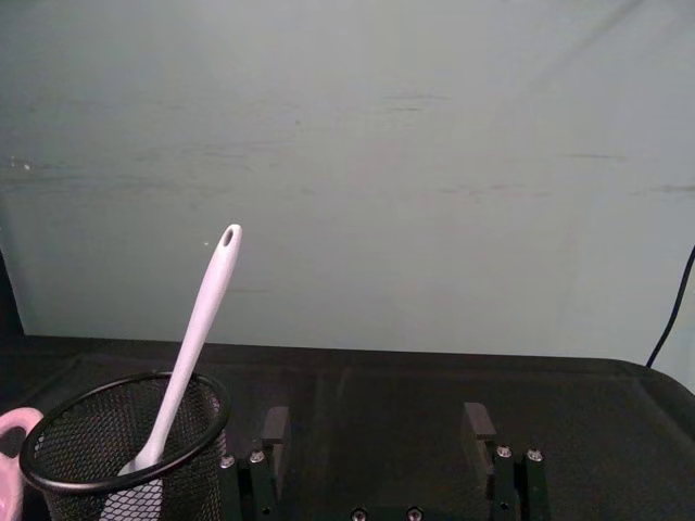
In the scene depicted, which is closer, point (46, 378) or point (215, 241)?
point (46, 378)

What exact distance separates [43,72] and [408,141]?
2.073 ft

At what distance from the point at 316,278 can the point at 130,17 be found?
52.7 centimetres

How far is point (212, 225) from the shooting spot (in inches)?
30.48

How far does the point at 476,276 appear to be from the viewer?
0.759m

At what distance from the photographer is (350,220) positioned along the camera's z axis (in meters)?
0.748

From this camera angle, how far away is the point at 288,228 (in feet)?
2.501

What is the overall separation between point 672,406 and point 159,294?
2.612 feet

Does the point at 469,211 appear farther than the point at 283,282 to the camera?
No

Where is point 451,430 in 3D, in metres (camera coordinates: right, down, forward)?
(0.086, 0.140, 0.353)

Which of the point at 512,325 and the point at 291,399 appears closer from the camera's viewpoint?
the point at 291,399

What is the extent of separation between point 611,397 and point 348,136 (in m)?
0.520

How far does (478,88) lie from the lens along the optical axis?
2.201ft

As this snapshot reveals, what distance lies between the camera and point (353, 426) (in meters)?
0.357

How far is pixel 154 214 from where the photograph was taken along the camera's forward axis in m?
0.779

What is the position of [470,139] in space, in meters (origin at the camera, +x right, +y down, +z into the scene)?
(0.202, -0.199, 0.694)

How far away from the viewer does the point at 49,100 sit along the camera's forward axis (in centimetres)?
73.7

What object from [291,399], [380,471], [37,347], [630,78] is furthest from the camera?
[630,78]

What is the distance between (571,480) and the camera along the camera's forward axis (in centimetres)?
30.9

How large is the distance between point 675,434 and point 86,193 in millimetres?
906

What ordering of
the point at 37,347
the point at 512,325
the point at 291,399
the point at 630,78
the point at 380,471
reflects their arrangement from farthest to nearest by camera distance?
the point at 512,325 > the point at 630,78 > the point at 37,347 > the point at 291,399 > the point at 380,471

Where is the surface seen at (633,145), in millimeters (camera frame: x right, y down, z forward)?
(459, -185, 678)

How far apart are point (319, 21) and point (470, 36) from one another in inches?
9.21
